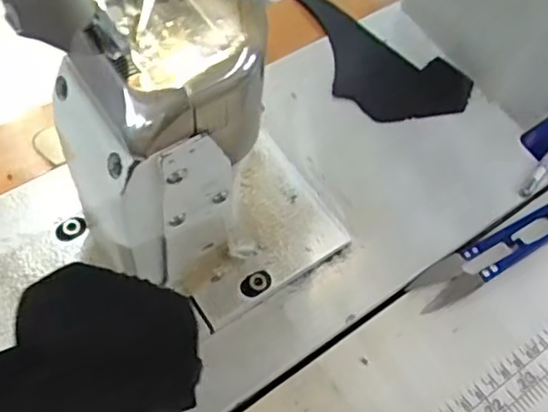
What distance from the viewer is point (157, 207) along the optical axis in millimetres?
234

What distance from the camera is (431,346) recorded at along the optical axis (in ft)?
1.144

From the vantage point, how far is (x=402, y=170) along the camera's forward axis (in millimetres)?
405

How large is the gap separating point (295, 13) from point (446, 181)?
0.166 m

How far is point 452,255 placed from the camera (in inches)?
14.83

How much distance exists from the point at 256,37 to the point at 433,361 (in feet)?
0.716

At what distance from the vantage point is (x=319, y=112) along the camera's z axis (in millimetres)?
414

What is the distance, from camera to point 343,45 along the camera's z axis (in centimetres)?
43.3

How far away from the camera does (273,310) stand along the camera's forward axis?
354mm

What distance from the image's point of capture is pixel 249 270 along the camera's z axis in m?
0.350

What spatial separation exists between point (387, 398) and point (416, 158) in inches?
6.18

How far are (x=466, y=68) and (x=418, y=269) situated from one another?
154 mm

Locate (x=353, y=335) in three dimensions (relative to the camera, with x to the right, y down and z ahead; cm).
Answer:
(4.5, 7.3, 34.8)

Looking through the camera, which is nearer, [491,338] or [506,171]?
[491,338]

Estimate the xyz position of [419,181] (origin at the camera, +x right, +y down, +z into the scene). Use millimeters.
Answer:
(95, -16, 405)

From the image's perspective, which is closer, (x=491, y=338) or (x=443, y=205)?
(x=491, y=338)

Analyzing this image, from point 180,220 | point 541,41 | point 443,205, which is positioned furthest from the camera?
point 443,205

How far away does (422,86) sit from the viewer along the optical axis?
1.406ft

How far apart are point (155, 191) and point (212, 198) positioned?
3.5cm

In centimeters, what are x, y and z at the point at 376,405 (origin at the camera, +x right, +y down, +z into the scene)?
(5.4, 10.6, 32.7)

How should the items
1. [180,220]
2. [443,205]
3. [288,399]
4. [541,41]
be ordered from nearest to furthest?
[180,220] < [288,399] < [541,41] < [443,205]

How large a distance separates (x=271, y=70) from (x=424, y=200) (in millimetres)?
135

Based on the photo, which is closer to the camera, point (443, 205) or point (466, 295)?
point (466, 295)
